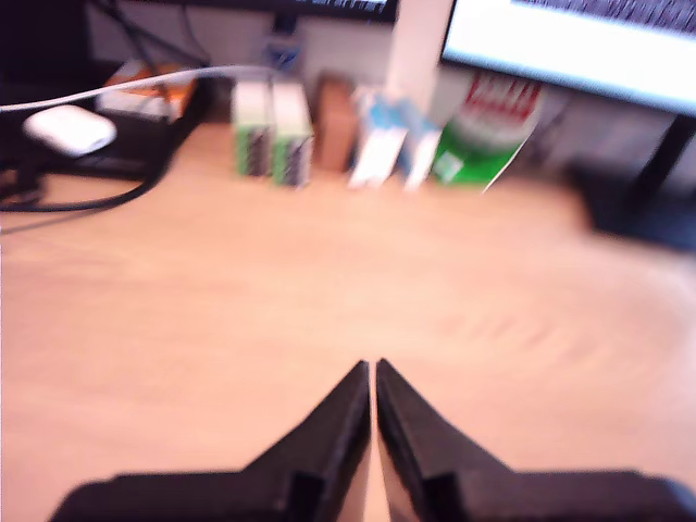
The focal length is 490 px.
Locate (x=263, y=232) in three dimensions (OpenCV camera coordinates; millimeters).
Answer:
(-83, -33, 420)

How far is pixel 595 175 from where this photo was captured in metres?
0.66

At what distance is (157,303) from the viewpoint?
0.32m

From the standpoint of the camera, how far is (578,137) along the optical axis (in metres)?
0.60

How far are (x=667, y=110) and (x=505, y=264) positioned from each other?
0.20 m

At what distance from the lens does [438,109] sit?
0.59m

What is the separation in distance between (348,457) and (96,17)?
587 millimetres

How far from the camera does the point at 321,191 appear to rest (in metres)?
0.51

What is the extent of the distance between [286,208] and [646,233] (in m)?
0.39

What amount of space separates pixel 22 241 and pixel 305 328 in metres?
0.21

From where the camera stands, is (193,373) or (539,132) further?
(539,132)

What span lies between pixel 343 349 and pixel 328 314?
0.04 metres

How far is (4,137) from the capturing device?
410 mm

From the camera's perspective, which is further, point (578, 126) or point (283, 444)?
point (578, 126)

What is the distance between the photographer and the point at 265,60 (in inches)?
21.42

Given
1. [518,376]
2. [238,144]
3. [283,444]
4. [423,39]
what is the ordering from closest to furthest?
1. [283,444]
2. [518,376]
3. [238,144]
4. [423,39]

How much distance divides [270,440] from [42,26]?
435 millimetres

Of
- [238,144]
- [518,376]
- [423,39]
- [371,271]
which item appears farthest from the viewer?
[423,39]

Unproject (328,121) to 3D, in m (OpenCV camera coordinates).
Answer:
(-0.031, -0.146, 0.480)

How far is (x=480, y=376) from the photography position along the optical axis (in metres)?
0.33

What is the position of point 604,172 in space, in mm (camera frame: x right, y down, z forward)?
(320, -130, 651)

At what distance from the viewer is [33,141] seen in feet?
1.35

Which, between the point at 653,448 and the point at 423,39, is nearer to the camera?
the point at 653,448
